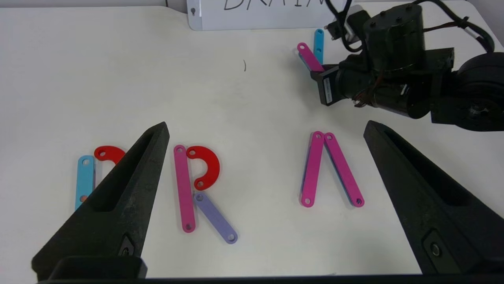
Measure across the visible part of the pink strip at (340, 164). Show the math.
Physical span ≈ 13.1 cm
Endpoints: (326, 133), (360, 206)
Span in the image = √((360 − 326)² + (206 − 133)²) = 81 px
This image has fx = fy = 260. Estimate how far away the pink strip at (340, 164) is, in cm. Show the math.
Depth = focal length × physical span / span in the image = 260 × 13.1 / 81 = 42.0 cm
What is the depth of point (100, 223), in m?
0.071
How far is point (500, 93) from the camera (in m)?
0.274
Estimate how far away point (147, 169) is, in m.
0.096
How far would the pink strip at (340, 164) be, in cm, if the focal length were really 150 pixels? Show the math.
Depth = focal length × physical span / span in the image = 150 × 13.1 / 81 = 24.3 cm
